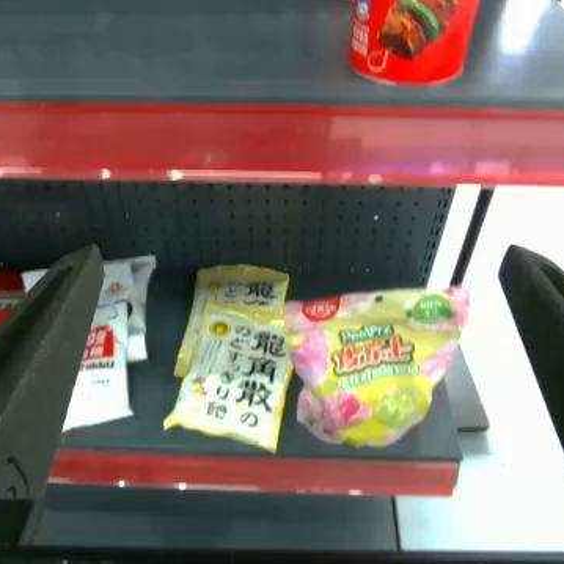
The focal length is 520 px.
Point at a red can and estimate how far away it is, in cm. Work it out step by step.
Location: (409, 30)
Opposite edges: (351, 41), (468, 41)
Span in the image = 468 - 351 = 117 px
Physical span: about 6.1 cm
Depth = focal length * physical span / span in the image = 520 * 6.1 / 117 = 27.1 cm
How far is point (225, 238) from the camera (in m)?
0.740
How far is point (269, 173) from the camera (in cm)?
27.9
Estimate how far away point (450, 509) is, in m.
1.109
